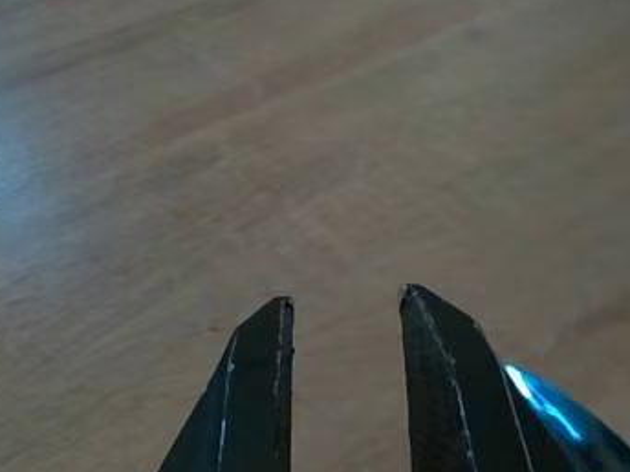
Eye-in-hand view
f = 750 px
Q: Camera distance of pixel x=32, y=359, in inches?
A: 8.7
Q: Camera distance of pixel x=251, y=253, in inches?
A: 9.9
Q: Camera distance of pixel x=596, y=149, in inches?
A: 11.3
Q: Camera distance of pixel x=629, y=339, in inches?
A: 8.6
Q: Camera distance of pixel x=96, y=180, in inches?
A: 11.2
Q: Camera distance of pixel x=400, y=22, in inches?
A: 14.6
